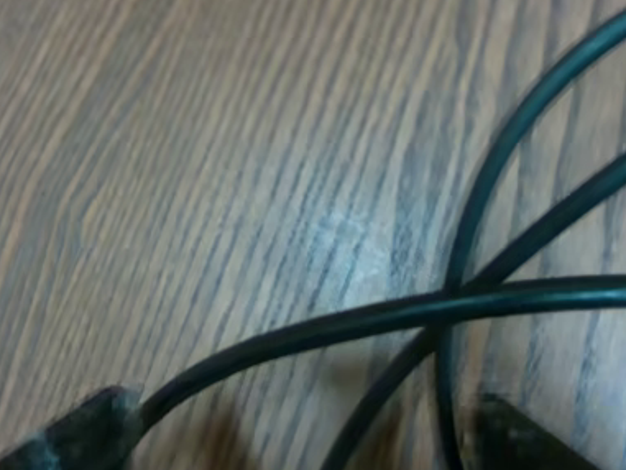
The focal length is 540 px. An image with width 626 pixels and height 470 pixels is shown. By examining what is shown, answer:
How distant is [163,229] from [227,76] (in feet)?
0.154

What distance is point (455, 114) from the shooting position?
13.5cm

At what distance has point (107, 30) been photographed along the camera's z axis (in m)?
0.164

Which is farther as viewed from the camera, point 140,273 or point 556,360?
point 140,273

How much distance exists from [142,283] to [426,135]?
85 mm

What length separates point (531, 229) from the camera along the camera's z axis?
0.411ft

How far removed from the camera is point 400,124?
0.452ft

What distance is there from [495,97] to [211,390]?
0.102 metres

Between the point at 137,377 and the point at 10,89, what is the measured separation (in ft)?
0.333

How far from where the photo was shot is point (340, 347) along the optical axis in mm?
129

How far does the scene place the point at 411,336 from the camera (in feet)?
0.415

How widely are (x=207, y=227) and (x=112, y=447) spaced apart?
66 millimetres

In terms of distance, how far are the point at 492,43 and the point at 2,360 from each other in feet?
0.519

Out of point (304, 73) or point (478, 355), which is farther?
point (304, 73)

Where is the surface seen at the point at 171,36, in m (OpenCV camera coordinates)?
(-0.042, -0.059, 0.158)

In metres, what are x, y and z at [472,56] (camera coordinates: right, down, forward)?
(0.041, -0.046, 0.137)

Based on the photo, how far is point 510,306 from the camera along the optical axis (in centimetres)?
11.7

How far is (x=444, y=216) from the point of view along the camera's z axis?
13.0 centimetres

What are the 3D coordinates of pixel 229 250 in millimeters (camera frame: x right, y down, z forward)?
(-22, 4, 140)

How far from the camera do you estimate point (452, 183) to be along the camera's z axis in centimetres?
13.2

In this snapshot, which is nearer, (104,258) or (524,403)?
(524,403)
